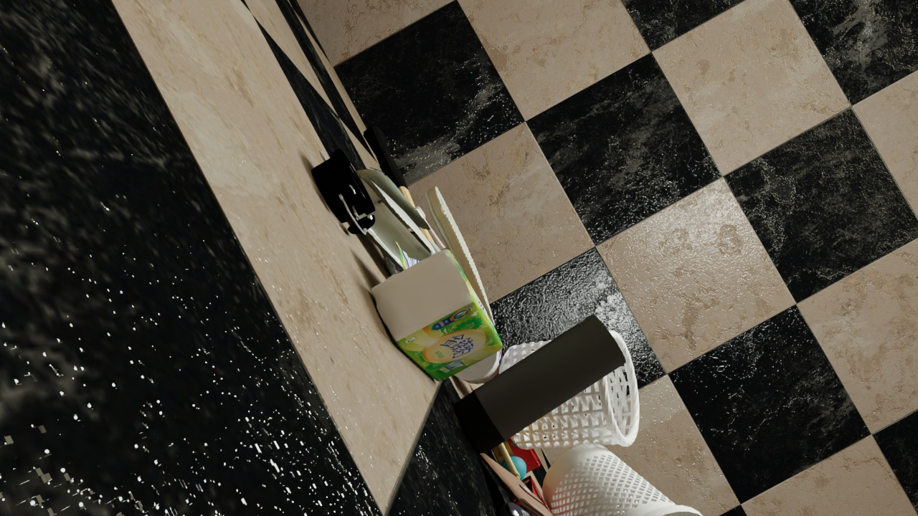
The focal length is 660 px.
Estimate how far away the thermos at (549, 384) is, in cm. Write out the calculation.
Edge pixels: (463, 433), (613, 337)
Real size parallel to the image plane ~ 25.1 cm
Size in pixels = sqrt((613 - 463)**2 + (433 - 337)**2) = 178 px
Depth = focal length * real size / size in pixels = 660 * 25.1 / 178 = 93.1 cm
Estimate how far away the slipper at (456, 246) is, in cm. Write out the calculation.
Edge pixels: (428, 189), (493, 319)
Real size parallel to the image plane ~ 23.1 cm
Size in pixels = sqrt((493 - 428)**2 + (319 - 189)**2) = 145 px
Depth = focal length * real size / size in pixels = 660 * 23.1 / 145 = 105.1 cm
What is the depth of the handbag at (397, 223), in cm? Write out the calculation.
Edge pixels: (356, 170), (431, 255)
Real size parallel to the image plane ~ 16.8 cm
Size in pixels = sqrt((431 - 356)**2 + (255 - 170)**2) = 113 px
Depth = focal length * real size / size in pixels = 660 * 16.8 / 113 = 98.1 cm
